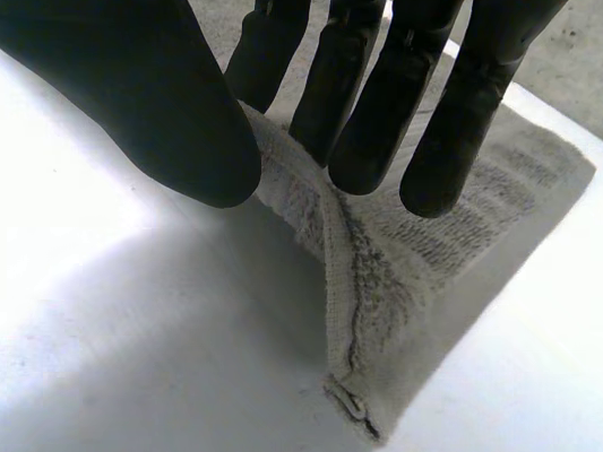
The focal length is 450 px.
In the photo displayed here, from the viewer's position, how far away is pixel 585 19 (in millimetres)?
503

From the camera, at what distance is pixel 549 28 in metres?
0.527

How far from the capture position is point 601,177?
0.453 meters

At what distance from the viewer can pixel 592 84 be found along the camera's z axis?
1.702 ft

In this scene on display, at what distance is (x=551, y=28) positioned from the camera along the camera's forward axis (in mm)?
525

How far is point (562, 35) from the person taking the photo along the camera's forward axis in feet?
1.708

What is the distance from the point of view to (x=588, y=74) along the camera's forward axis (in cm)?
51.7

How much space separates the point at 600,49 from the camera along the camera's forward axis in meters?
0.504
